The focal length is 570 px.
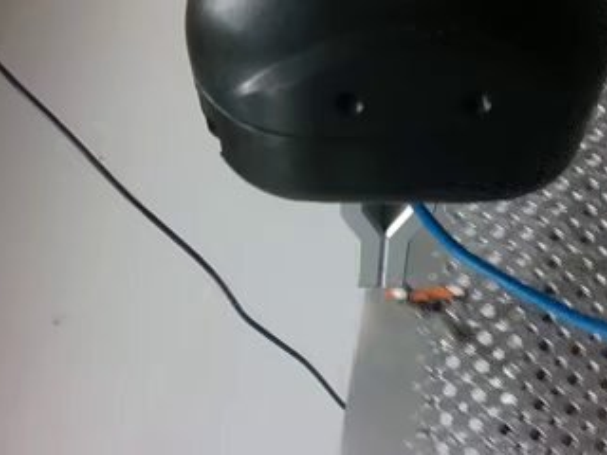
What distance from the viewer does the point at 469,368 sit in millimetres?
397

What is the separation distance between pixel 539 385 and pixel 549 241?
3.99 inches

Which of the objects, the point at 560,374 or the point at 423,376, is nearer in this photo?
the point at 560,374

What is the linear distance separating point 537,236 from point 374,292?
12.6 centimetres

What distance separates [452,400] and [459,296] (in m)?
0.074

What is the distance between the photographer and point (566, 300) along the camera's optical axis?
388 millimetres

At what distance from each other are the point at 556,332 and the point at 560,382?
0.033m

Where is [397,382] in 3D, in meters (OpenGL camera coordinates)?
(0.068, -0.112, -0.411)

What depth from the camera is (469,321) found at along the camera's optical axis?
40.6cm

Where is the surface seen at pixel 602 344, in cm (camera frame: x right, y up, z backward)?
(19.9, -7.8, -37.3)

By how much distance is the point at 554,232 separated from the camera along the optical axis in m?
0.405

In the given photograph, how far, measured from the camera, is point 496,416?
38.2 cm

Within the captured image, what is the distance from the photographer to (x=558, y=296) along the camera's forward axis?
0.390 metres

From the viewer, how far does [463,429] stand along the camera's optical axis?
1.269ft

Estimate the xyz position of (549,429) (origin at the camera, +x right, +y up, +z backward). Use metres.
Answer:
(0.162, -0.133, -0.369)

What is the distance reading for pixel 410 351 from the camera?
0.414m

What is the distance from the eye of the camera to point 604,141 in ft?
1.351

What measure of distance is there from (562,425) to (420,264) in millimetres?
145

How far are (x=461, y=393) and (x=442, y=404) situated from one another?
16 millimetres
